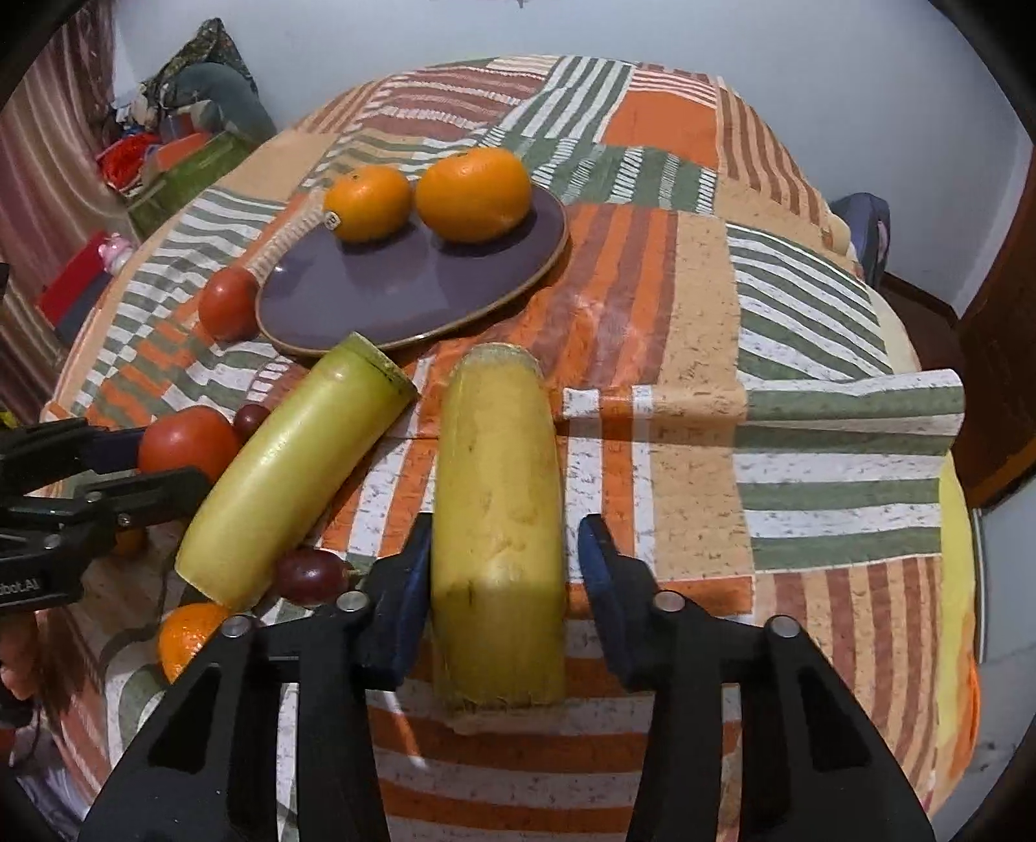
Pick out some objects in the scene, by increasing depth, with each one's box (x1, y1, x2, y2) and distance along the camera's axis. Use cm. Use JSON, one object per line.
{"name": "dark red grape", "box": [275, 548, 352, 608], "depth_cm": 10.7}
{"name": "dark red grape", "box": [233, 403, 271, 442], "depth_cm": 14.9}
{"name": "orange fruit", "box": [415, 148, 532, 244], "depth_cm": 18.6}
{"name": "red tomato", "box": [198, 266, 258, 342], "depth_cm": 18.6}
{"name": "purple plate", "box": [256, 187, 567, 356], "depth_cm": 20.4}
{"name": "orange fruit", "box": [323, 165, 412, 244], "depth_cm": 21.1}

